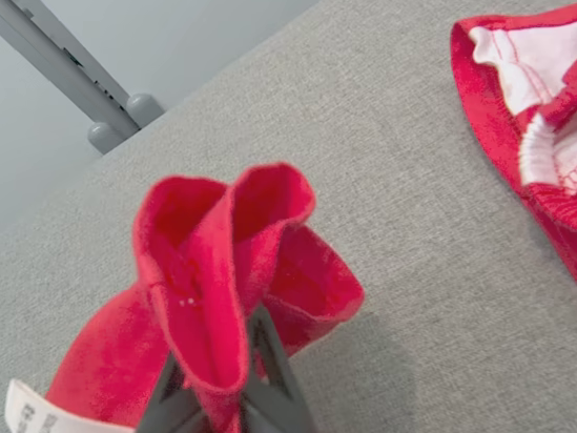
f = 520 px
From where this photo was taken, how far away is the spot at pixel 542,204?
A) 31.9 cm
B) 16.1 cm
B

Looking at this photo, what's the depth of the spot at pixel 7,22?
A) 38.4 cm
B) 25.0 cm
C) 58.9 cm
C

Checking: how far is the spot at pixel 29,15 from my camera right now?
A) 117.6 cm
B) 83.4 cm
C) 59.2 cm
C

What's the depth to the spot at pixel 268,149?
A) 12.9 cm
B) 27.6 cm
B

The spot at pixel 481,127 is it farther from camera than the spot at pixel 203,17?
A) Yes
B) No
B

